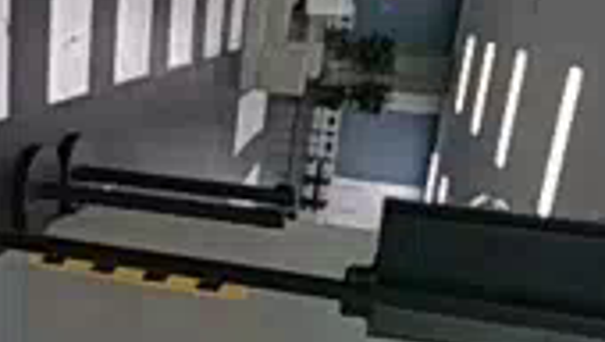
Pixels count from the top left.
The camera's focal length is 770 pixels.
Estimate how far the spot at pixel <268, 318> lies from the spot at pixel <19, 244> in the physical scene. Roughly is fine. My estimate is 1.0 meters.
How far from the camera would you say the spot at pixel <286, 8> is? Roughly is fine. It's roughly 7.3 meters from the lens.
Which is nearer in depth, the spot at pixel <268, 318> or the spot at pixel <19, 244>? The spot at pixel <19, 244> is the nearer one.
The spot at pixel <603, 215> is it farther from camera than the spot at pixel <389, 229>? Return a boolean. true
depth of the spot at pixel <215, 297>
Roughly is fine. The camera is 2.6 meters from the spot at pixel <215, 297>.
